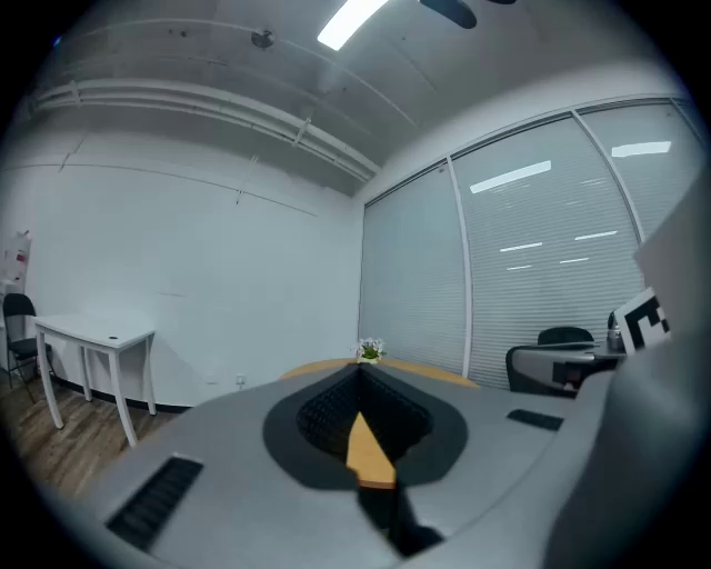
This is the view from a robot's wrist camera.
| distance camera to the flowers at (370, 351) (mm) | 924 |
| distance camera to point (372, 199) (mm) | 1789 |
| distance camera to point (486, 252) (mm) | 889 |
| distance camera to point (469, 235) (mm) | 980 |
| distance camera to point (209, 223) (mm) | 1132 |
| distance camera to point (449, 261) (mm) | 1085 |
